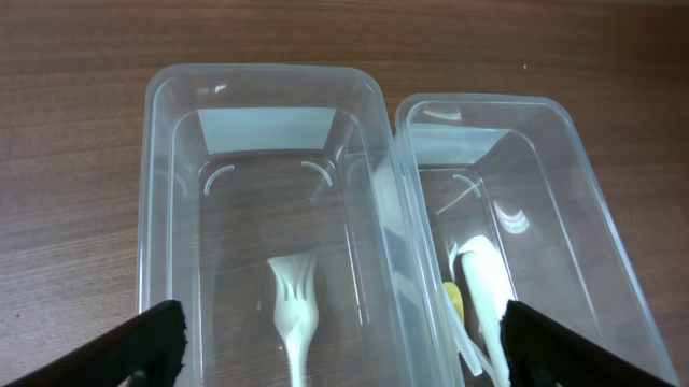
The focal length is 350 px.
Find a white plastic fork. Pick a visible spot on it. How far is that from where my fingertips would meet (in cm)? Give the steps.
Where the fingertips would meet: at (342, 318), depth: about 9.5 cm
White plastic fork: at (295, 317), depth: about 24.9 cm
Forward = object depth - fingertip depth = 24.9 - 9.5 = 15.4 cm
Right of the fingertips: about -3.5 cm
Down from the fingertips: about 5.4 cm
Total distance = sqrt(forward^2 + right^2 + down^2) = sqrt(15.4^2 + (-3.5)^2 + 5.4^2) = 16.7 cm
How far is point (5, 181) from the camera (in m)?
0.240
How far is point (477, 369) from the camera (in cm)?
25.3
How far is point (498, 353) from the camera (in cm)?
26.4
